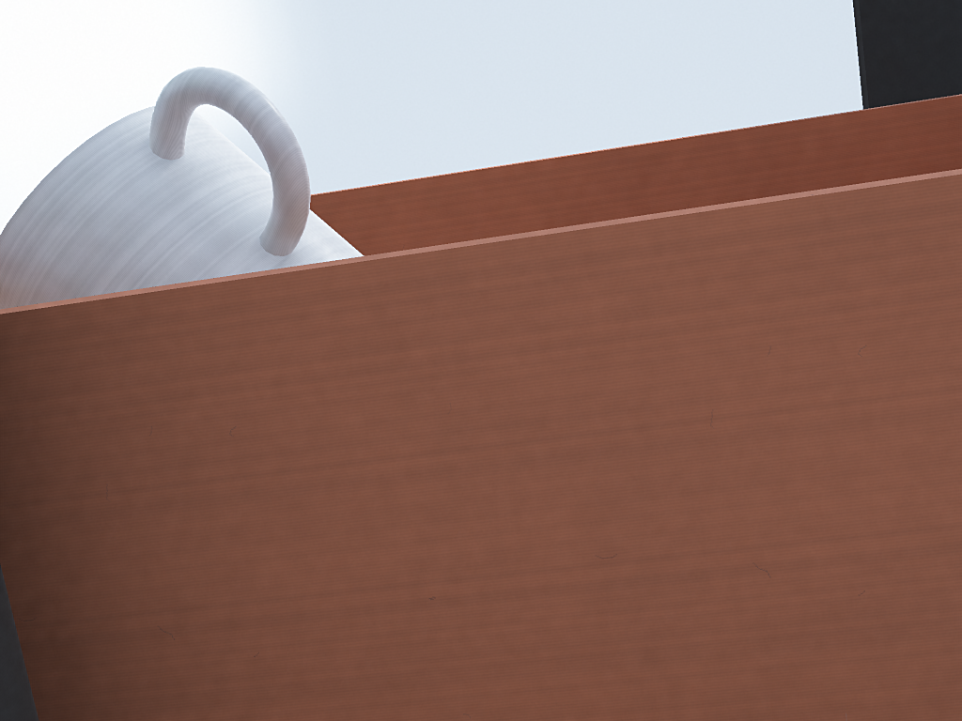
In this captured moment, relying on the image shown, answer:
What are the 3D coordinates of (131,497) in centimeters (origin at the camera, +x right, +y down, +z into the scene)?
(-6.9, 2.7, 24.9)

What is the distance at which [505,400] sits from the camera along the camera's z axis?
0.236 m

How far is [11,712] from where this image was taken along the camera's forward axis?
0.702ft

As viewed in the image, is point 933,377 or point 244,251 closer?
point 933,377

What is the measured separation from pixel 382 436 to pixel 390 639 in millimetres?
42

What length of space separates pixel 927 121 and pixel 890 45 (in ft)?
0.341

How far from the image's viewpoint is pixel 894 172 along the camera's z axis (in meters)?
0.499

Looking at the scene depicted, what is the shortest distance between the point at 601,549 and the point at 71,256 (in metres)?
0.176

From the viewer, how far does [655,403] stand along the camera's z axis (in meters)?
0.233

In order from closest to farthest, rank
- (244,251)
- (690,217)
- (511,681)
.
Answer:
(690,217) → (511,681) → (244,251)

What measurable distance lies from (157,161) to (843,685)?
0.224 m

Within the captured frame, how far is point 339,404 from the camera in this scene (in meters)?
0.240

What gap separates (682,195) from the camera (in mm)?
510

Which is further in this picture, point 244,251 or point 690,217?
point 244,251

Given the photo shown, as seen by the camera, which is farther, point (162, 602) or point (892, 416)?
point (162, 602)

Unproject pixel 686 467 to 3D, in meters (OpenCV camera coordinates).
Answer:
(0.039, 0.020, 0.235)

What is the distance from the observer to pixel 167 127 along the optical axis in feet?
1.117

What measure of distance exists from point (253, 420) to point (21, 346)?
48 mm

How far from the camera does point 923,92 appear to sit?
0.587m

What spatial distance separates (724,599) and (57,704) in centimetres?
13.9

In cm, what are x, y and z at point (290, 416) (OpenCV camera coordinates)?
(-3.7, 1.1, 24.1)

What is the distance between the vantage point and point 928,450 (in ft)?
0.752

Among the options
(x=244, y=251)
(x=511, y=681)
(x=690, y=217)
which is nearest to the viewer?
(x=690, y=217)
